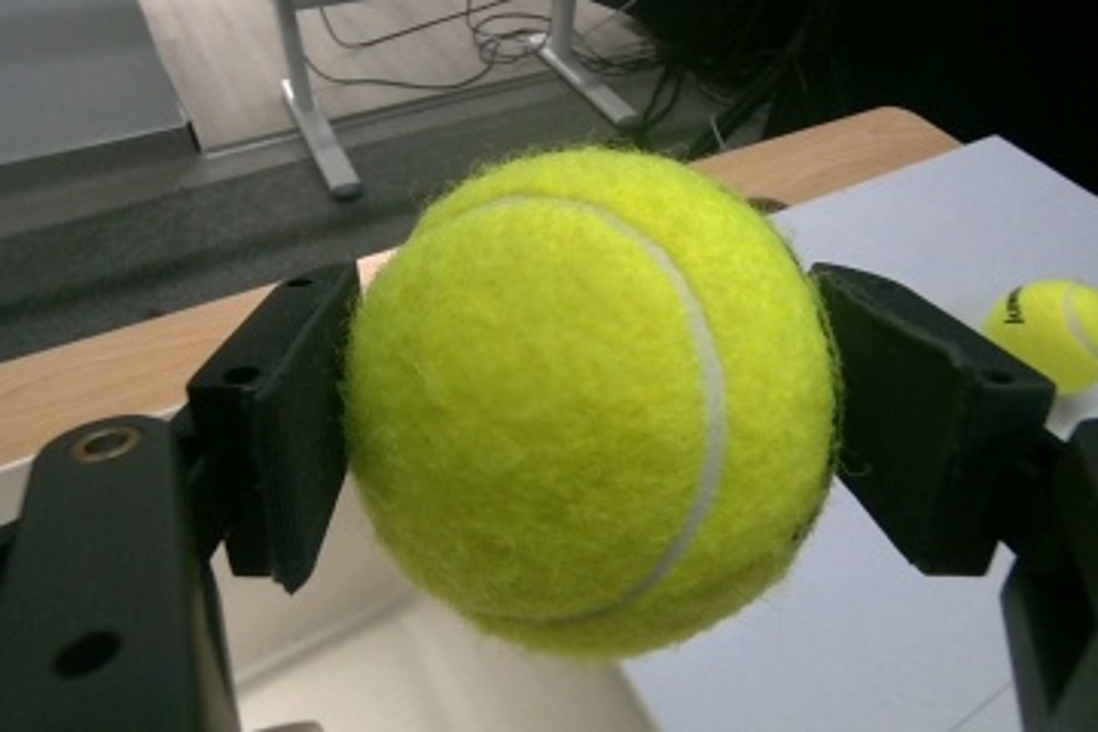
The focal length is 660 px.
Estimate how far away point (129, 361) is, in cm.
38.8
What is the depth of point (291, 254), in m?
1.43
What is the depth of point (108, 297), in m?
1.31
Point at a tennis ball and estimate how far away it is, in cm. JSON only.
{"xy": [590, 385], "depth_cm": 7.4}
